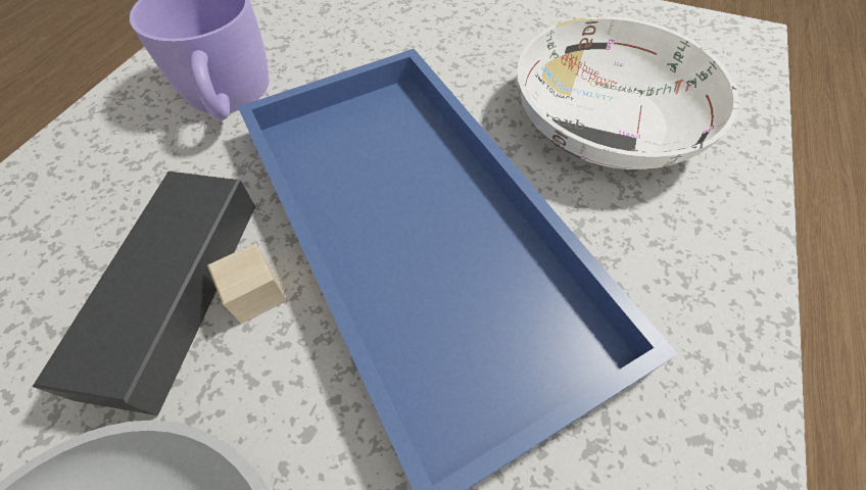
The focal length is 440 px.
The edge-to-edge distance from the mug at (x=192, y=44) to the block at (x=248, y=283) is 109mm.
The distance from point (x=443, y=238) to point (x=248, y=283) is 112mm.
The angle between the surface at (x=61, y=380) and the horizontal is 0 deg.
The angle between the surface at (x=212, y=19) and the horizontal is 86 deg.
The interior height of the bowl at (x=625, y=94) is 35mm.
